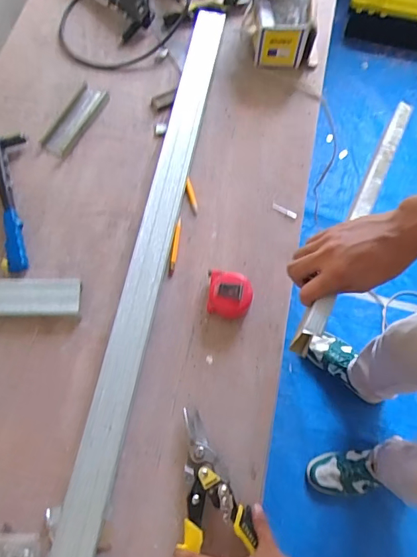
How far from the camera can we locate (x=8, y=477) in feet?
1.826

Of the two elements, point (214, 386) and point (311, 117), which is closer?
point (214, 386)

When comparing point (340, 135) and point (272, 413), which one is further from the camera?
point (340, 135)

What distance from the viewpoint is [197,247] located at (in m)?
0.676

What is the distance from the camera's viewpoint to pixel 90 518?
20.58 inches

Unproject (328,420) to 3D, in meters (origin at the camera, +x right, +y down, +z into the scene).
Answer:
(0.352, 0.417, 1.276)

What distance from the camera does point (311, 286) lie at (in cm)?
44.3

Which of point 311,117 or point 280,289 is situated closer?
point 280,289

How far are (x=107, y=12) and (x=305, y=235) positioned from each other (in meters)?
0.921

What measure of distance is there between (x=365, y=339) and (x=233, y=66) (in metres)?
0.954

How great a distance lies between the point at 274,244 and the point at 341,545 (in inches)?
38.75

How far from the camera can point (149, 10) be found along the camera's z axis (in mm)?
837

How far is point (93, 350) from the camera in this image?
61.3cm

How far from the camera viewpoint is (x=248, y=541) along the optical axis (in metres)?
0.510

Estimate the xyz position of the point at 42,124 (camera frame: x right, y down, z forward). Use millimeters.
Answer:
(-299, -277, 779)

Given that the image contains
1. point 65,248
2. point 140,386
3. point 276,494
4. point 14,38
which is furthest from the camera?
point 276,494

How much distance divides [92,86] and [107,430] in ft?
1.971

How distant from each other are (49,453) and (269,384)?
11.99 inches

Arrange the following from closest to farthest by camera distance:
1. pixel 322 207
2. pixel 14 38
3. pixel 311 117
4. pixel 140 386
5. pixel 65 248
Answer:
1. pixel 140 386
2. pixel 65 248
3. pixel 311 117
4. pixel 14 38
5. pixel 322 207

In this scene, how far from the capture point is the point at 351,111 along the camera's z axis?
1.707m

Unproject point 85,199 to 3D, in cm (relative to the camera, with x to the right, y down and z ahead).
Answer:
(-20.0, -12.8, 70.4)

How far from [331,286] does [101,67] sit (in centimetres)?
64.1

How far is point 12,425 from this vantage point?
57.9cm
